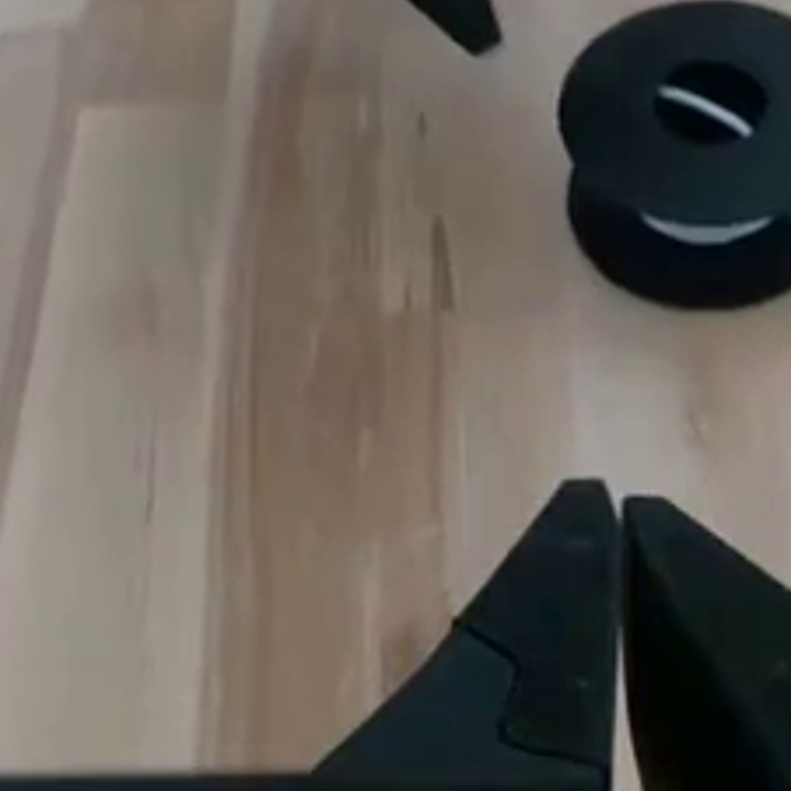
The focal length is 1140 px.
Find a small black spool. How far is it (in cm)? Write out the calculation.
Pixel: (712, 103)
Edges: (710, 1), (710, 309)
Span in the image = 309 - 1 = 308 px
Real span ≈ 7.2 cm
Depth = focal length × real span / span in the image = 1140 × 7.2 / 308 = 26.6 cm
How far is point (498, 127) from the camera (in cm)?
30.1
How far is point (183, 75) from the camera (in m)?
0.325
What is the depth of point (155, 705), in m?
0.230
